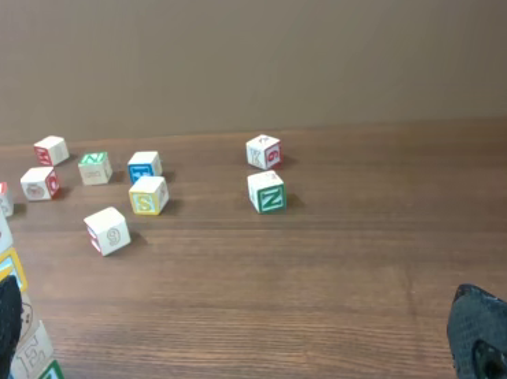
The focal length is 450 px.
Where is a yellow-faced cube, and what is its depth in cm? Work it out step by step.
Position in the image: (150, 196)
Endpoints: (130, 195), (167, 195)
Size in the image = 167 - 130 = 37 px
Real size: about 3.9 cm
Distance from the camera = focal length * real size / size in the image = 450 * 3.9 / 37 = 47.4 cm
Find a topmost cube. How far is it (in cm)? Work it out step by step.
Position in the image: (262, 148)
Endpoints: (246, 153), (280, 150)
Size in the image = sqrt((280 - 246)^2 + (153 - 150)^2) = 34 px
Real size: about 4.1 cm
Distance from the camera = focal length * real size / size in the image = 450 * 4.1 / 34 = 54.3 cm
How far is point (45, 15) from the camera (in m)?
0.609
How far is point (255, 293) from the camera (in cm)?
35.4
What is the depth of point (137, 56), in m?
0.620
